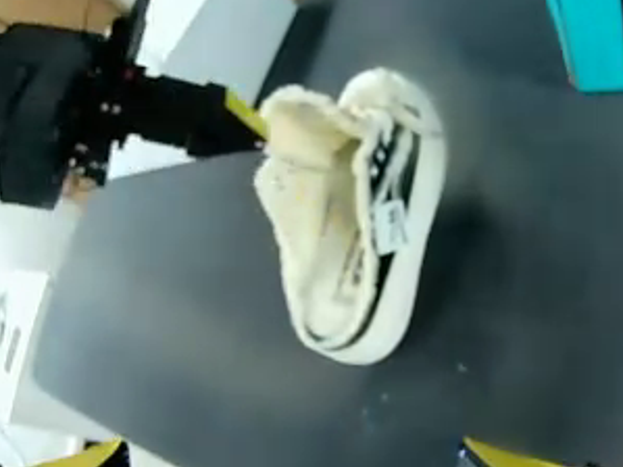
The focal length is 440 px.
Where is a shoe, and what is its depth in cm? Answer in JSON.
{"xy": [386, 155], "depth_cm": 29.7}
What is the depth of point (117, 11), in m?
1.384
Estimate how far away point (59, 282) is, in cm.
71.5
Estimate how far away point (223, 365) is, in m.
0.413
